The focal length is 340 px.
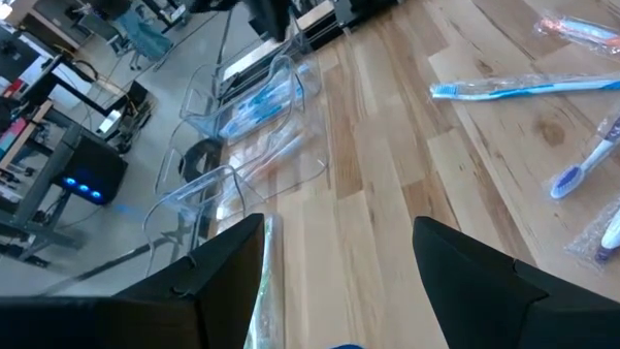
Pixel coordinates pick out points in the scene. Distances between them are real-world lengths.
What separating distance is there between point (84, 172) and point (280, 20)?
3556 mm

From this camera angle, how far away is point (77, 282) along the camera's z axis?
2.784 m

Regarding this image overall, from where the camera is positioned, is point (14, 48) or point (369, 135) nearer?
point (369, 135)

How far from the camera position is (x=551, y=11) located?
0.398 metres

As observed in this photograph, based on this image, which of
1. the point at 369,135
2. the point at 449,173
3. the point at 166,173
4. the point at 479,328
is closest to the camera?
the point at 479,328

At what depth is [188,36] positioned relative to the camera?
200.73 inches

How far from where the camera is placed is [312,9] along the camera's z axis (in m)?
0.787

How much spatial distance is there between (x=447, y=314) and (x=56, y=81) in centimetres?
464.8

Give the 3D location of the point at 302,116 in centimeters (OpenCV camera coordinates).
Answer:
(-1.2, -9.8, 56.4)

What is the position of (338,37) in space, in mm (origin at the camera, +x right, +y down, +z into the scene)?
(57, -269, 658)

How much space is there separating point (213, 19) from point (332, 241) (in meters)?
5.216

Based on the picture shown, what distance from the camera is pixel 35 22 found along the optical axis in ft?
15.299

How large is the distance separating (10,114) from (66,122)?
465 mm

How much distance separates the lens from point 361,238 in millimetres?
378

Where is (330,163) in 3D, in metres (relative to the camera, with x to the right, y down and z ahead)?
(0.029, -0.015, 0.474)

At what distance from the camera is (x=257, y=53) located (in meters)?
0.832

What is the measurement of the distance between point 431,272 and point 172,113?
3990 mm

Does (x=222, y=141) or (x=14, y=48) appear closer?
(x=222, y=141)

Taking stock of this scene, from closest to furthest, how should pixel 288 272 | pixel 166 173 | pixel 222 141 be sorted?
pixel 288 272, pixel 166 173, pixel 222 141

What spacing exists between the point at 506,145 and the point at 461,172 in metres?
0.051

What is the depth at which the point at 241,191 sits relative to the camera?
1.648 feet

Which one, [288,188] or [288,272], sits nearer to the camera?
[288,272]

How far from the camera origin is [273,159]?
0.539 metres
